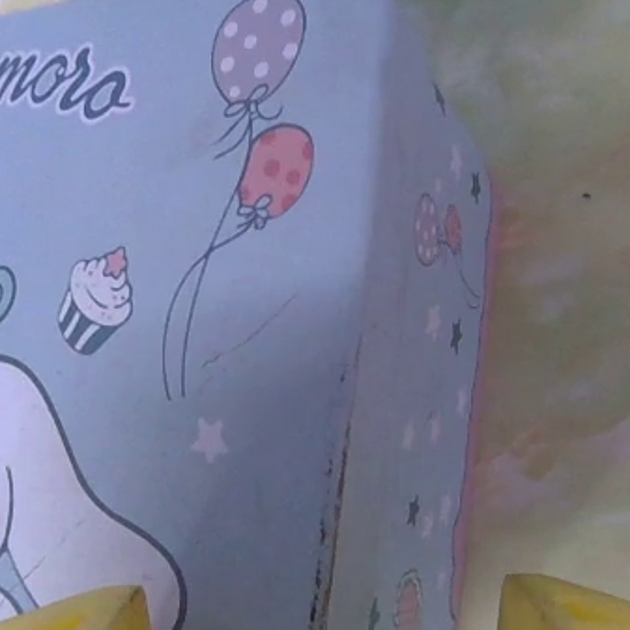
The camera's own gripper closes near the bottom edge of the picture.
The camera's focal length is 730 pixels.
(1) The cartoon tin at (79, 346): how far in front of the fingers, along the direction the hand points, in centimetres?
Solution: 3.2 centimetres
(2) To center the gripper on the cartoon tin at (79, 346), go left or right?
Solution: left
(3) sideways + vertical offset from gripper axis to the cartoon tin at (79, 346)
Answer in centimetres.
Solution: left by 3.7 centimetres and up by 2.3 centimetres
